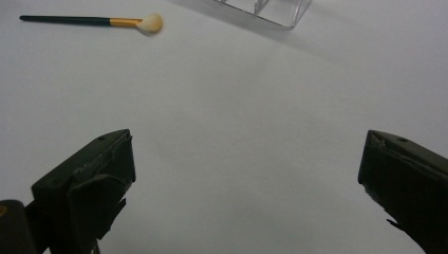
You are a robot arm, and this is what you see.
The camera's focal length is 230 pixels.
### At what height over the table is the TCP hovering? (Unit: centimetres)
7.1 cm

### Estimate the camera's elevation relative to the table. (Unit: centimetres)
17.5 cm

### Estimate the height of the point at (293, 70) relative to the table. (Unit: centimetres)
0.0 cm

